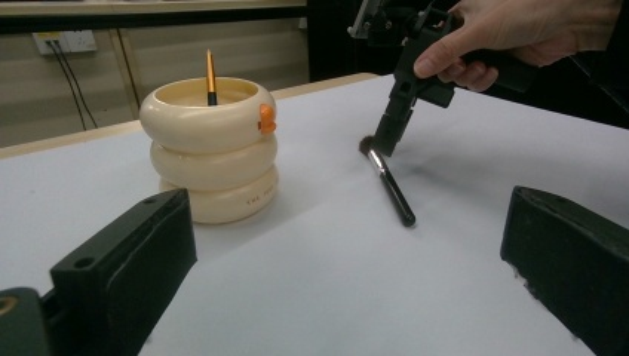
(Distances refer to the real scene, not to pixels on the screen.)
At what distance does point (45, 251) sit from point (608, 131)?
25.81 inches

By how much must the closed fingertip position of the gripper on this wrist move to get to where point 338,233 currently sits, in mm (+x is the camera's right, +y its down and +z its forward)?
(10, 38, 149)

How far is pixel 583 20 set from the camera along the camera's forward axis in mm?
231

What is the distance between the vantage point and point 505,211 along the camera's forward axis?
0.958 feet

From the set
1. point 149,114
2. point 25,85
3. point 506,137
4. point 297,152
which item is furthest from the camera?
point 25,85

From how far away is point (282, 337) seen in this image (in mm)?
186

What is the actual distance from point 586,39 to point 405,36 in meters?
0.13

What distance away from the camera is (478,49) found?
278 mm

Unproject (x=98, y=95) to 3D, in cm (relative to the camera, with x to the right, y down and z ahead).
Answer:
(-87.3, -33.3, 128.8)

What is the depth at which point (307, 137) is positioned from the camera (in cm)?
41.5

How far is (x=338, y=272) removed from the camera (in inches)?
8.95

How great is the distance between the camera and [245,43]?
1.64m

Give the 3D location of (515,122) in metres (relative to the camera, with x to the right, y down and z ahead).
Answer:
(0.295, -0.082, 0.470)

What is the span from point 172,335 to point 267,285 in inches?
2.46

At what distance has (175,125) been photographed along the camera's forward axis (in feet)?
0.72

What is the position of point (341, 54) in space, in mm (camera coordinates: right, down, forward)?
(128, -589, 1525)

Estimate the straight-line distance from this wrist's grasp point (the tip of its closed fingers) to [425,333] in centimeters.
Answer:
12.7

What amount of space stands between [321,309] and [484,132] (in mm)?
360

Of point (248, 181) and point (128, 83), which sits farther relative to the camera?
point (128, 83)

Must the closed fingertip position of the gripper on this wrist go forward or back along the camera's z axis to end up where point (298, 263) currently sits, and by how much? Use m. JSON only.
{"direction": "forward", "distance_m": 0.120}

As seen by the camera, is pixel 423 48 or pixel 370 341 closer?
pixel 370 341

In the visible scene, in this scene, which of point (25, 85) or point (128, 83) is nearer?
point (25, 85)

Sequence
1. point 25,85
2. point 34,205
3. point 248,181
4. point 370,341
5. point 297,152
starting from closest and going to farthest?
point 370,341 → point 248,181 → point 34,205 → point 297,152 → point 25,85

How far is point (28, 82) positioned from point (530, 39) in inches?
58.75

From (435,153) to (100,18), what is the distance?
100.3 centimetres

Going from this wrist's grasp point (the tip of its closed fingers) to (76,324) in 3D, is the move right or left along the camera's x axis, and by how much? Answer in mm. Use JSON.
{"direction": "left", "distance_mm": 52}

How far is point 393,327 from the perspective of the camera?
193 mm
